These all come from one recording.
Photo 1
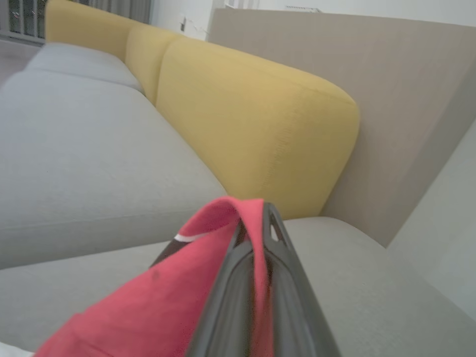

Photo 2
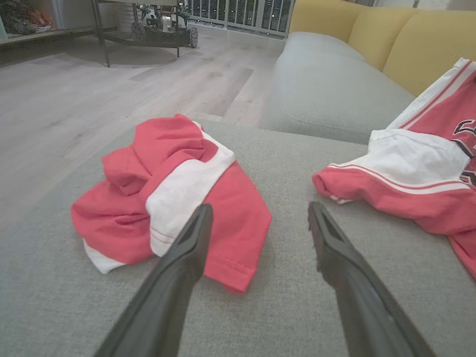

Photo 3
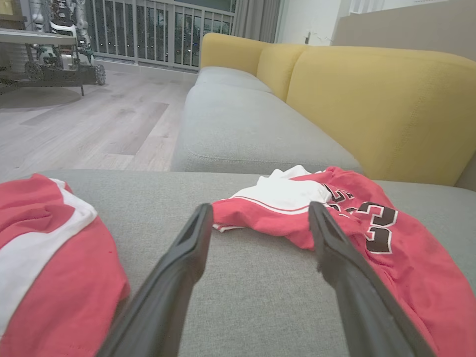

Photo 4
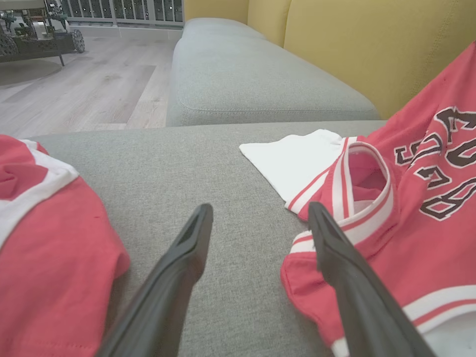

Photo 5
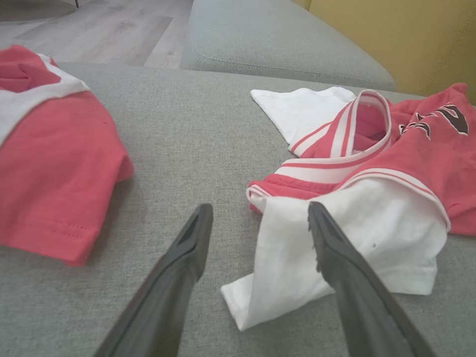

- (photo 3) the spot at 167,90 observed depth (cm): 294
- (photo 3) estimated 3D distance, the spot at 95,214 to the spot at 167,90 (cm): 296
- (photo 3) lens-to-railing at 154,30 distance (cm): 352
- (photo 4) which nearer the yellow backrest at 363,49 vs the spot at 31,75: yellow backrest at 363,49
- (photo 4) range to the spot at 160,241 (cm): 19
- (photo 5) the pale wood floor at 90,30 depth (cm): 159
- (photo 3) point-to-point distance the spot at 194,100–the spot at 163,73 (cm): 288
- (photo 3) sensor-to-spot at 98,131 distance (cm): 154
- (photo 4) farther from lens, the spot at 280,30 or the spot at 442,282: spot at 280,30
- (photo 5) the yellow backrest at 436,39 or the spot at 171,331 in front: spot at 171,331
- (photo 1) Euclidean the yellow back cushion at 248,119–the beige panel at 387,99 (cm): 38
